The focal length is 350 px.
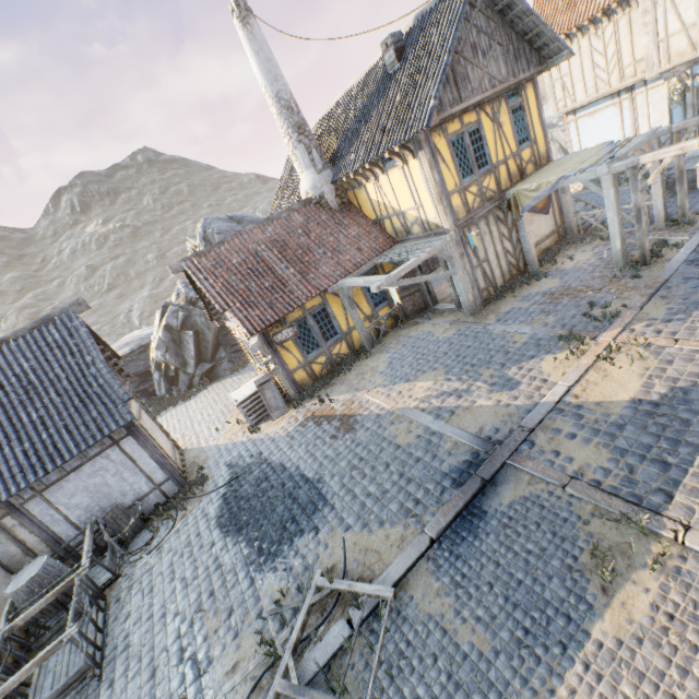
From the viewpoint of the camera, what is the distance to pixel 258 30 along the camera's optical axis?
468 inches

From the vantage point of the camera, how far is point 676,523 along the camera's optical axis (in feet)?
15.0

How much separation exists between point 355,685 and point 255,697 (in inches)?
62.2

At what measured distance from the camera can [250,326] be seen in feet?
36.1

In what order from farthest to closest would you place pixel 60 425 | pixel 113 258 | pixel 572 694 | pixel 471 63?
pixel 113 258 > pixel 471 63 > pixel 60 425 > pixel 572 694

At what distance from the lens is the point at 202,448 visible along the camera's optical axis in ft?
41.2

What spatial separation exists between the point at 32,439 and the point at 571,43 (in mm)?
24651

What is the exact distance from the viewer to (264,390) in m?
12.8

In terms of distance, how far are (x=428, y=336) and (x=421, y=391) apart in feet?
10.2

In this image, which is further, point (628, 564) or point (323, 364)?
point (323, 364)

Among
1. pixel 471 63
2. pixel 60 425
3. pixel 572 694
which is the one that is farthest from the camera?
pixel 471 63

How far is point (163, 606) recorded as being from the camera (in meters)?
7.18

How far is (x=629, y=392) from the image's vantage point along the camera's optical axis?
660 cm

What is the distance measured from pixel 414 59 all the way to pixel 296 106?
460 centimetres

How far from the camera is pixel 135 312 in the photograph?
162ft

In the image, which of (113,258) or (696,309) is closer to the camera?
(696,309)

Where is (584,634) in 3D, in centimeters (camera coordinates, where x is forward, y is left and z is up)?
(409, -275, -333)

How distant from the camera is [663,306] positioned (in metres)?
8.21

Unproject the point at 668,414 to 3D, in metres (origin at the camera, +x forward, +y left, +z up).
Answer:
(5.89, -5.38, -1.10)

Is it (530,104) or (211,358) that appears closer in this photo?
(530,104)

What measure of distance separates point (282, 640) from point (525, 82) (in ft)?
53.6

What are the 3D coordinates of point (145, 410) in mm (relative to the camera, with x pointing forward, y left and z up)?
(11992, 6989, -2080)

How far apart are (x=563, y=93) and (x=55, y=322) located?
22910 mm
